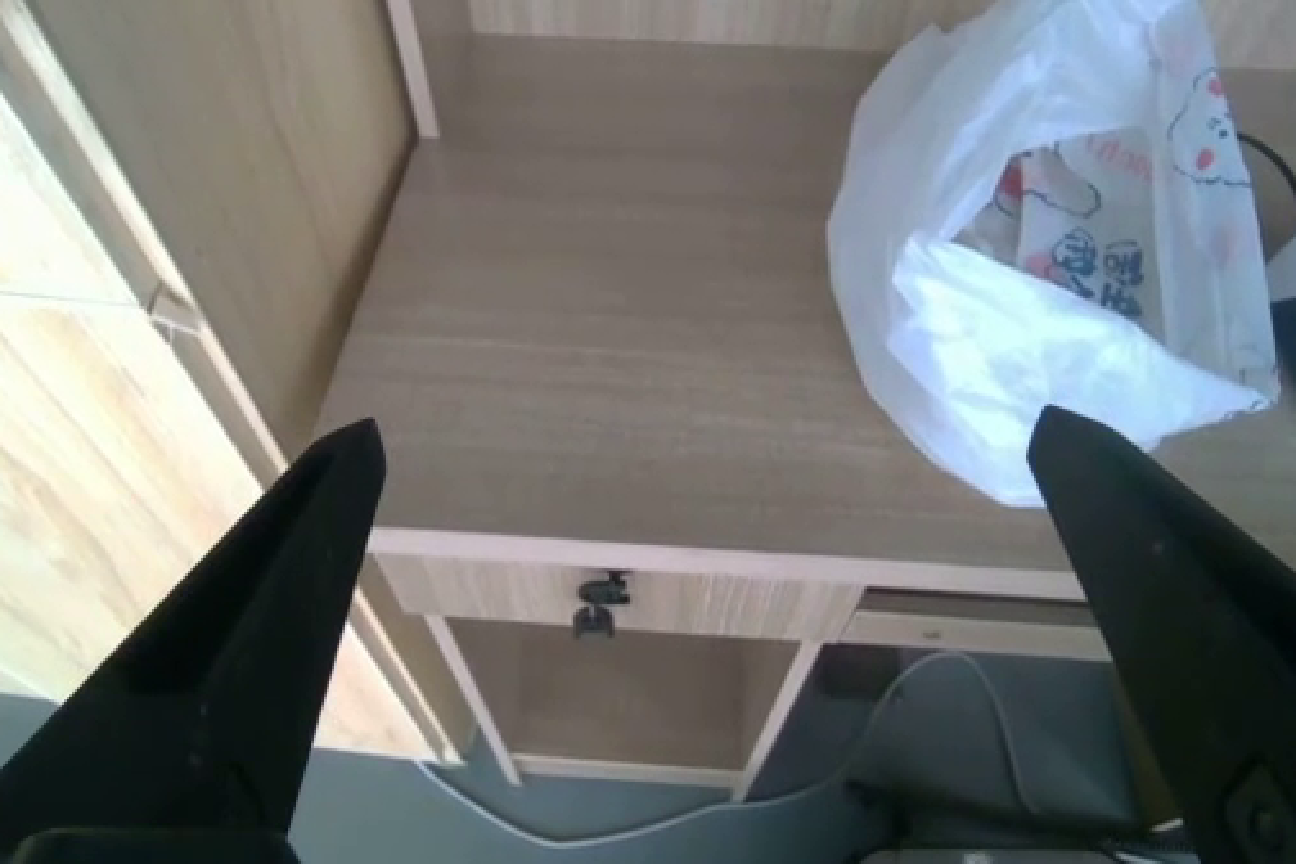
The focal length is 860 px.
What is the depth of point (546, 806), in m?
1.07
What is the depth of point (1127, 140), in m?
0.57
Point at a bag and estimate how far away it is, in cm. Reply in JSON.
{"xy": [988, 129], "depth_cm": 40.1}
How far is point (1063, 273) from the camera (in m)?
0.56
